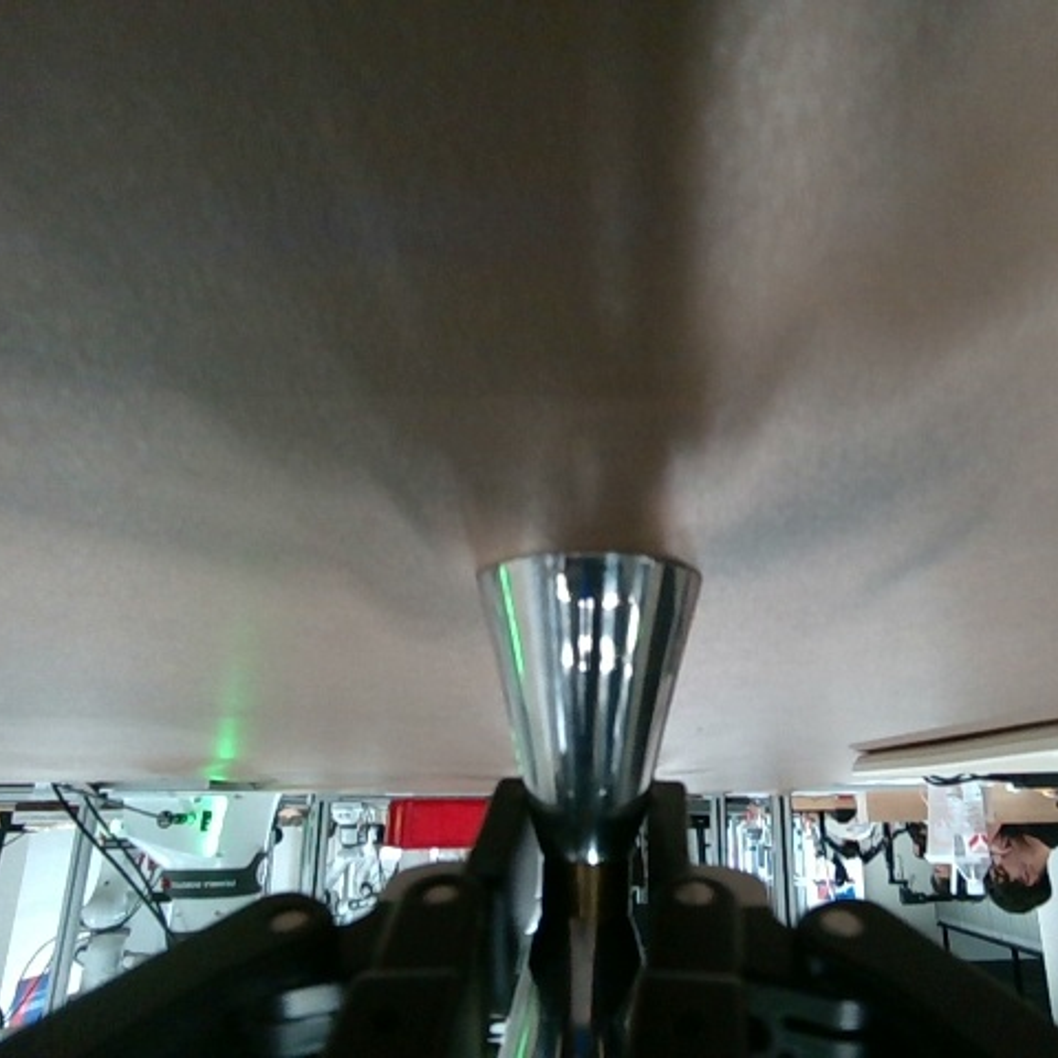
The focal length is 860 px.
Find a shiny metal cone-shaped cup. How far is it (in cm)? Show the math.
Location: (587, 627)
Edges: (590, 554), (590, 862)
Size in the image = 862 - 554 = 308 px
Actual size ~ 5.1 cm
Distance = focal length * actual size / size in the image = 860 * 5.1 / 308 = 14.2 cm
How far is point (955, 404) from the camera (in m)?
0.085
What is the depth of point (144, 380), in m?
0.078
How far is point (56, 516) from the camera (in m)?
0.113
